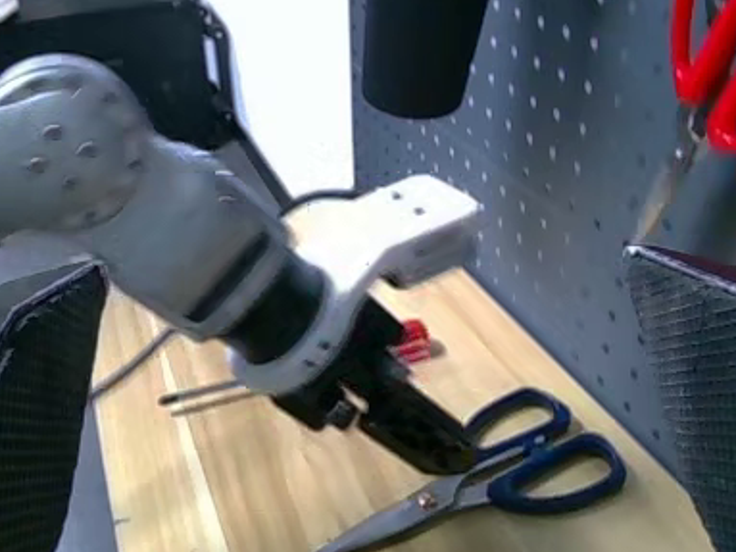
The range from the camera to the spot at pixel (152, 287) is 10.9 in.
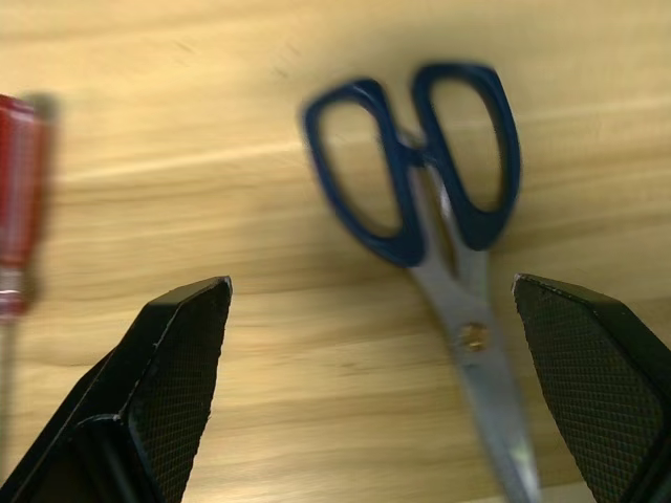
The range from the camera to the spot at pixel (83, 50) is 7.2 in.
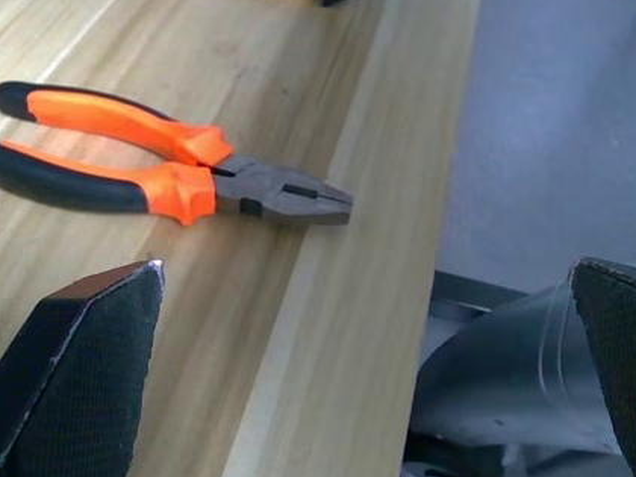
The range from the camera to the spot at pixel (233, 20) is 12.2 in.
